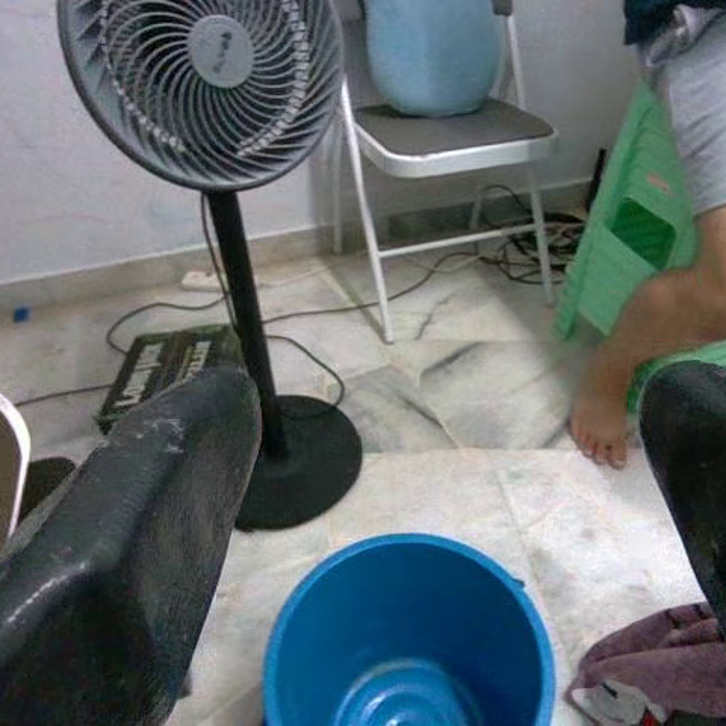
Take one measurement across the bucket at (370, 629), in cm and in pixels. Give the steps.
Actual span ≈ 26.4 cm
Edges: (274, 629), (543, 629)
Apparent span = 543 - 274 = 269 px
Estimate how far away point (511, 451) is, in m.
1.071
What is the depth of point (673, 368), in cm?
9.5
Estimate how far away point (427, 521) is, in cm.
96.6
